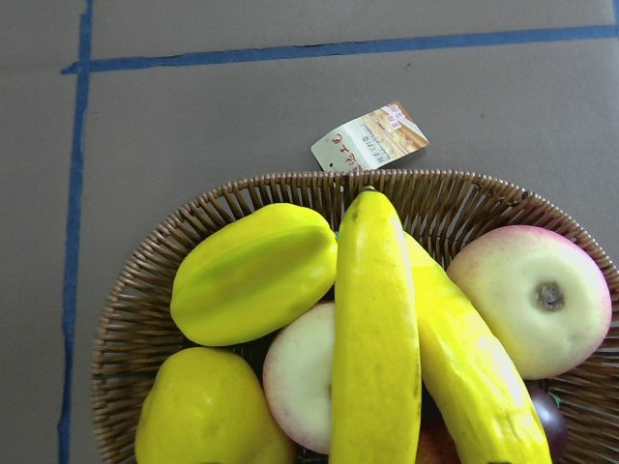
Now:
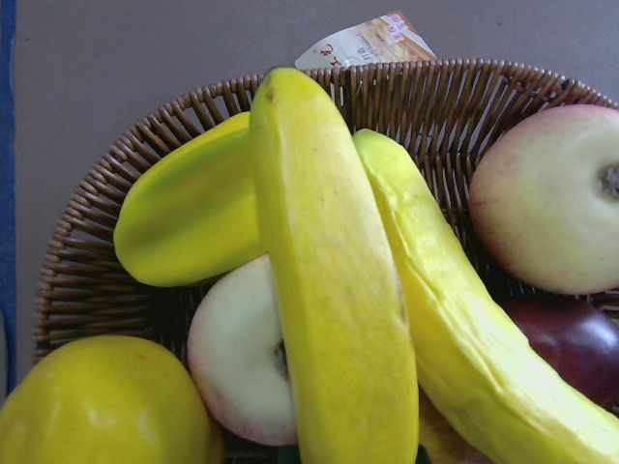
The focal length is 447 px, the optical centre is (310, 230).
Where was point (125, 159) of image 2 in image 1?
[168, 234]
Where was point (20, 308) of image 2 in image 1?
[78, 338]
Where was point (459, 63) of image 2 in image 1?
[438, 173]
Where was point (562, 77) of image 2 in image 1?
[522, 189]
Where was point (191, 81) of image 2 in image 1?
[224, 161]
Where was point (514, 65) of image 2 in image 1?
[482, 177]
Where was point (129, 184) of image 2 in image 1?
[171, 253]
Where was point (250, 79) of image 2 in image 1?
[270, 177]
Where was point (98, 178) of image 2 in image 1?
[147, 249]
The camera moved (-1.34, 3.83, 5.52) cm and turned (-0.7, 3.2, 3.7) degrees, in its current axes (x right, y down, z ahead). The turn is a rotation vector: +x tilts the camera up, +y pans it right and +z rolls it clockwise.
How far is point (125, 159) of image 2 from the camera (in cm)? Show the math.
In image 1: (168, 234)
Lens distortion: small
Corrected for the turn = (168, 234) rotated by (0.7, -3.2, -3.7) degrees = (140, 239)
Parallax in y = 239 − 159 = 80 px
Pixels from centre = 239 − 230 = 9 px
Depth = (focal length × move down − pixels from centre × move ahead) / parallax = (447 × 3.83 − 9 × 5.52) / 80 = (1712.01 − 49.68) / 80 = 1662.33 / 80 = 20.8 cm
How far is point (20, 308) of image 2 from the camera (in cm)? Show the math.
In image 1: (78, 338)
Lens distortion: small
Corrected for the turn = (78, 338) rotated by (0.7, -3.2, -3.7) degrees = (54, 351)
Parallax in y = 351 − 308 = 43 px
Pixels from centre = 351 − 230 = 121 px
Depth = (focal length × move down − pixels from centre × move ahead) / parallax = (447 × 3.83 − 121 × 5.52) / 43 = (1712.01 − 667.92) / 43 = 1044.09 / 43 = 24.3 cm
